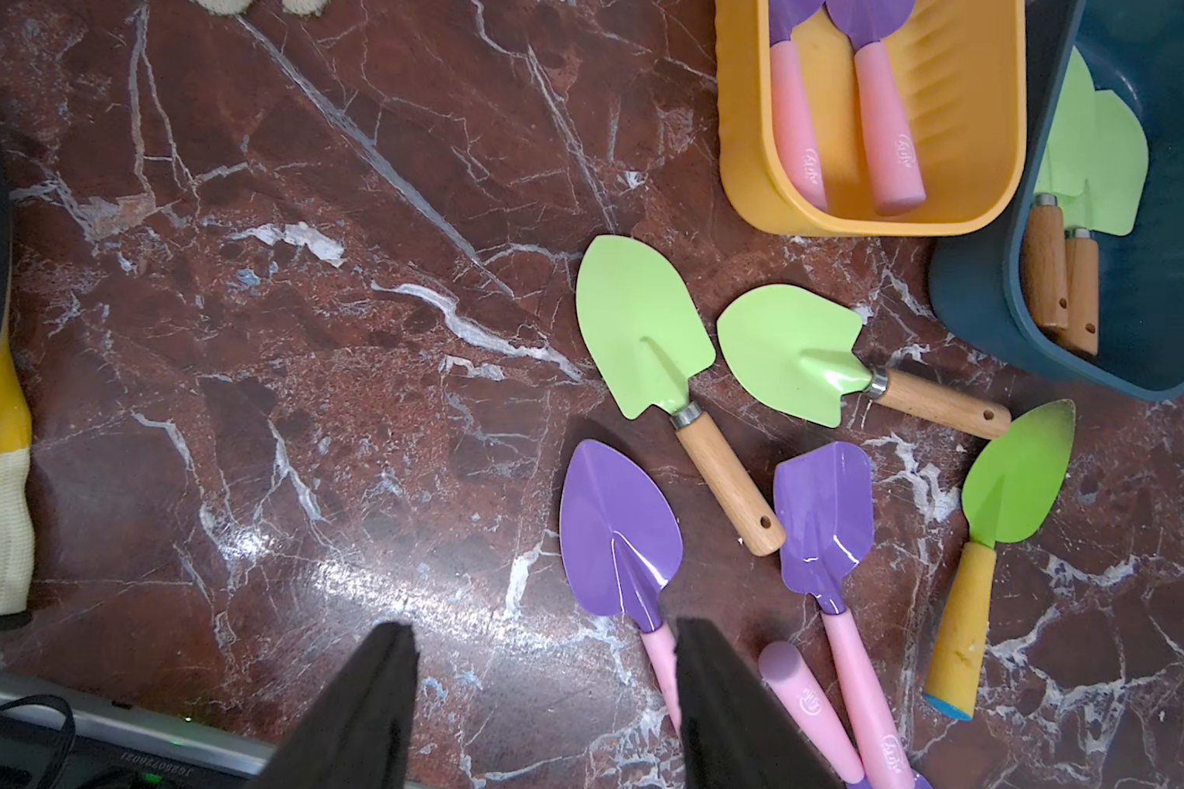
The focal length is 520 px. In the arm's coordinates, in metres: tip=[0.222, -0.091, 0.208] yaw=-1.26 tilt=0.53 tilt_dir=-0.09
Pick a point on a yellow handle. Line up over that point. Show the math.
Yellow handle: pixel (950, 689)
Where the gripper would land: (463, 455)
Error right in the image ≈ 0.290 m
Error up in the image ≈ -0.138 m
Image right, in the arm's axes = (cos(yaw), sin(yaw)) = (cos(-1.26), sin(-1.26)) = (0.306, -0.952)
Image up, in the arm's axes = (-sin(yaw), cos(yaw)) = (0.952, 0.306)
Move = error right × image right + error up × image up = 0.290 × (0.306, -0.952) + (-0.138) × (0.952, 0.306) = (-0.043, -0.318) m
Goal = tip + move = (0.222, -0.091) + (-0.043, -0.318) = (0.179, -0.409) m
Length of the move = √((-0.043)² + (-0.318)²) = 0.321 m
Already lined up (within 0.02 m)? 0.321 ≥ 0.02, so no
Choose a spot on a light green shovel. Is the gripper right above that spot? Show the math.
Light green shovel: pixel (646, 338)
Where the gripper would land: (463, 455)
Error right in the image ≈ 0.108 m
Error up in the image ≈ 0.061 m
Image right, in the arm's axes = (cos(yaw), sin(yaw)) = (cos(-1.26), sin(-1.26)) = (0.306, -0.952)
Image up, in the arm's axes = (-sin(yaw), cos(yaw)) = (0.952, 0.306)
Move = error right × image right + error up × image up = 0.108 × (0.306, -0.952) + 0.061 × (0.952, 0.306) = (0.091, -0.084) m
Goal = tip + move = (0.222, -0.091) + (0.091, -0.084) = (0.313, -0.175) m
Length of the move = √(0.091² + (-0.084)²) = 0.124 m
Lined up (within 0.02 m)? 0.124 ≥ 0.02, so no
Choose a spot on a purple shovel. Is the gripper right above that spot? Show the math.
Purple shovel: pixel (620, 532)
Where the gripper would land: (463, 455)
Error right in the image ≈ 0.090 m
Error up in the image ≈ -0.045 m
Image right, in the arm's axes = (cos(yaw), sin(yaw)) = (cos(-1.26), sin(-1.26)) = (0.306, -0.952)
Image up, in the arm's axes = (-sin(yaw), cos(yaw)) = (0.952, 0.306)
Move = error right × image right + error up × image up = 0.090 × (0.306, -0.952) + (-0.045) × (0.952, 0.306) = (-0.015, -0.099) m
Goal = tip + move = (0.222, -0.091) + (-0.015, -0.099) = (0.207, -0.190) m
Length of the move = √((-0.015)² + (-0.099)²) = 0.100 m
Lined up (within 0.02 m)? 0.100 ≥ 0.02, so no
